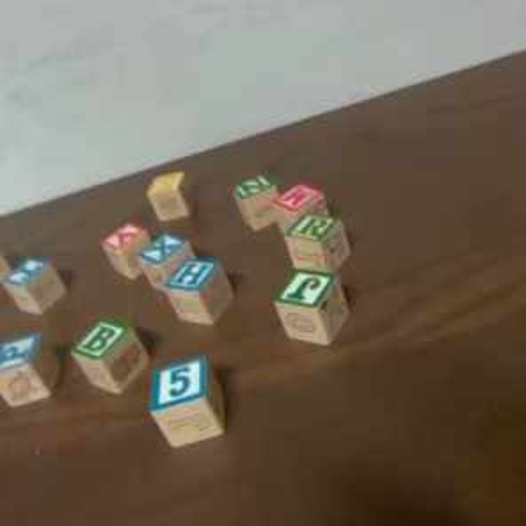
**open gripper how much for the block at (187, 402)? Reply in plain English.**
Approximately 37 mm.

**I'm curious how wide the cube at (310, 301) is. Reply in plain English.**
My estimate is 41 mm.

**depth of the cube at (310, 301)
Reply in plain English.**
324 mm or so.

